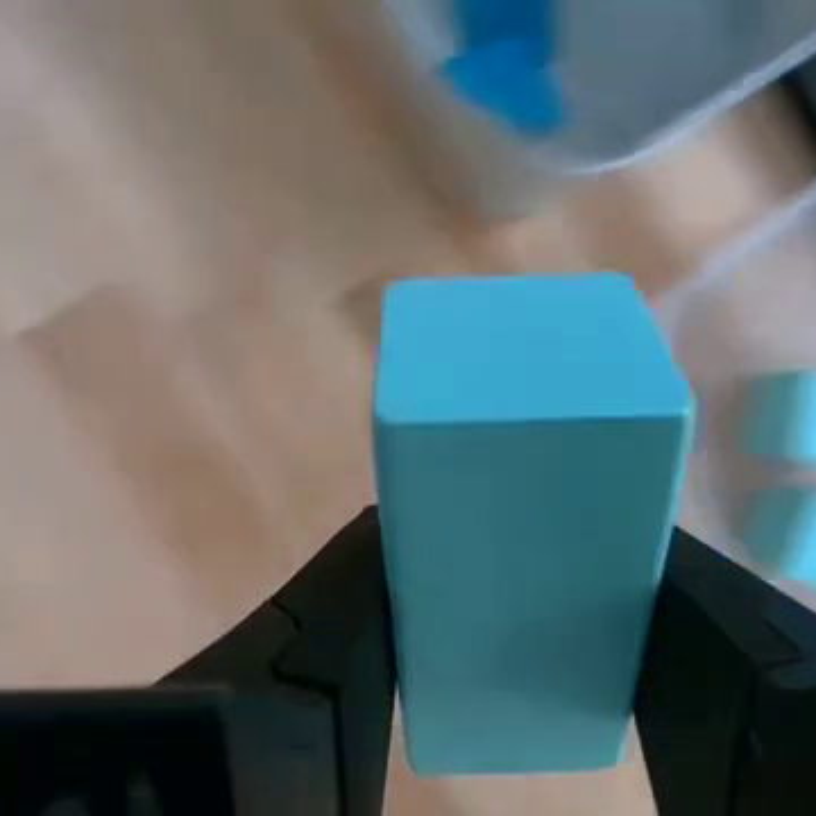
Going by the photo, to move the blue block at (x=536, y=404) to where the light teal block at (x=812, y=531) is, would you go right or left? Format: JSON
Answer: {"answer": "right"}
If you use the light teal block at (x=812, y=531) as a reference, is the grey bin at (x=660, y=60) on the left or the right in the photo? Format: JSON
Answer: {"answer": "left"}
The gripper's maximum opening is 7 cm. Is the blue block at (x=536, y=404) too wide to go between the fingers? Format: JSON
Answer: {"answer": false}
With the camera as the reference point, is the blue block at (x=536, y=404) closer or farther than the light teal block at (x=812, y=531)? Format: JSON
Answer: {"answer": "closer"}
When the blue block at (x=536, y=404) is moved to the grey bin at (x=660, y=60), is the motion up or down in the image? Format: JSON
Answer: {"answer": "up"}
Relative to the camera, is the blue block at (x=536, y=404) closer or farther than the grey bin at (x=660, y=60)? Format: JSON
Answer: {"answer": "closer"}
quick one: in the image, would the grey bin at (x=660, y=60) go down or up to get to the light teal block at (x=812, y=531)? Format: JSON
Answer: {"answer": "down"}
